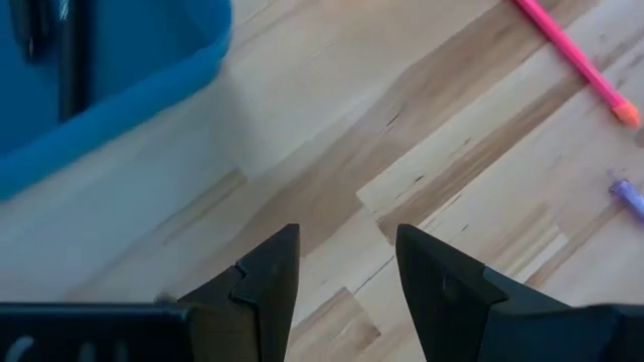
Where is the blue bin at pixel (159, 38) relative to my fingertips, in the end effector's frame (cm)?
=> left by 10.2 centimeters, then up by 7.0 centimeters, then forward by 9.8 centimeters
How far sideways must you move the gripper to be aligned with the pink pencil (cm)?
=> right by 21.4 centimeters
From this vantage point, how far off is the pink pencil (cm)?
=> 24.0 centimeters
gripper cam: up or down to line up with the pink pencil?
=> up
